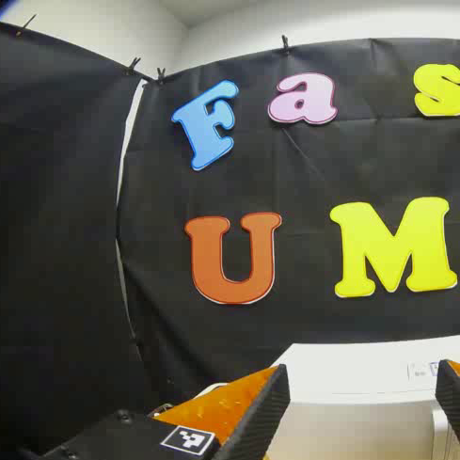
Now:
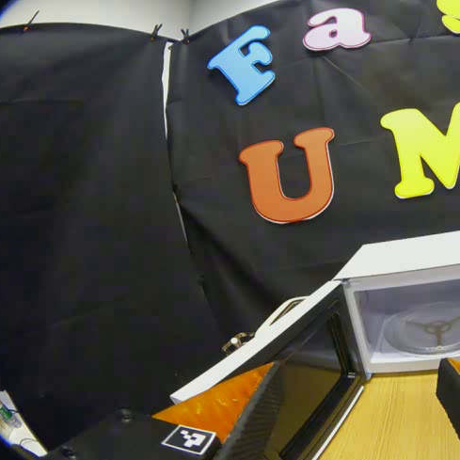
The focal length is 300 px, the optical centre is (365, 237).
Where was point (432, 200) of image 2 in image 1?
[371, 301]
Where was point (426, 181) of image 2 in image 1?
[368, 282]
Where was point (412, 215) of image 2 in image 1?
[351, 314]
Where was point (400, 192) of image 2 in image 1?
[340, 291]
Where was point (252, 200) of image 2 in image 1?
[193, 275]
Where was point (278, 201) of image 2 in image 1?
[218, 281]
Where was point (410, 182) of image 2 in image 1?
[351, 282]
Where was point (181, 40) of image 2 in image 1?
[155, 80]
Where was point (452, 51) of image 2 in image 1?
[419, 137]
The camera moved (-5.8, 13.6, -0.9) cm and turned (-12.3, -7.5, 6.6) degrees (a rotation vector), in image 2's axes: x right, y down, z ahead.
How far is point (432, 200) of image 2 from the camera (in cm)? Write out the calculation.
Same point in image 1: (371, 301)
Lens distortion: too large to triangulate
Depth ≈ 87.8 cm
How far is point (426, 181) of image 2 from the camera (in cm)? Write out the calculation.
Same point in image 1: (368, 282)
Lens distortion: too large to triangulate
Depth ≈ 87.1 cm
